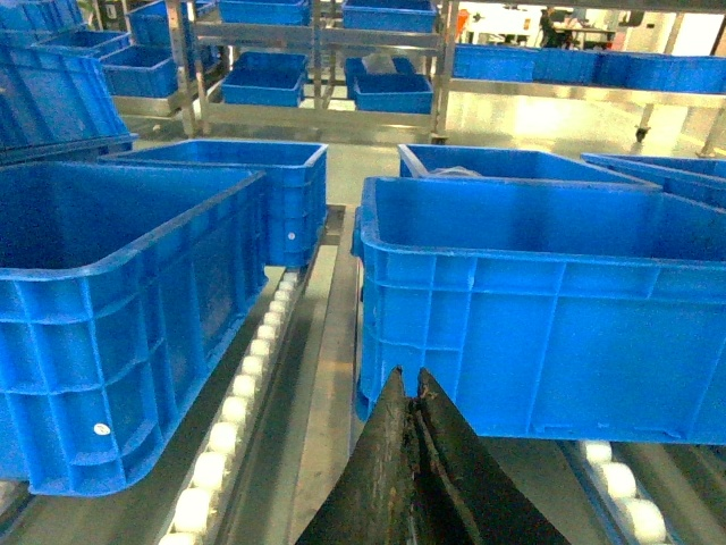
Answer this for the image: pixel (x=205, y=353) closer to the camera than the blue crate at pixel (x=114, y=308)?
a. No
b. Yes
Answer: a. No
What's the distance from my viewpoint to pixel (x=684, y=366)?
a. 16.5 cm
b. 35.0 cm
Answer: b. 35.0 cm
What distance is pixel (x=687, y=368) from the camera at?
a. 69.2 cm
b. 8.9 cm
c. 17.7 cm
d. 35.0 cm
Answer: d. 35.0 cm
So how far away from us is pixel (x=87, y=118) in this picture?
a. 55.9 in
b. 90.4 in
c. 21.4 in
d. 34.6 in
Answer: d. 34.6 in
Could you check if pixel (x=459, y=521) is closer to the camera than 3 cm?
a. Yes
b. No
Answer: b. No
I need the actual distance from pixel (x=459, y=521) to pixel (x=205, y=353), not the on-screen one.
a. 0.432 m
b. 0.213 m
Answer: a. 0.432 m
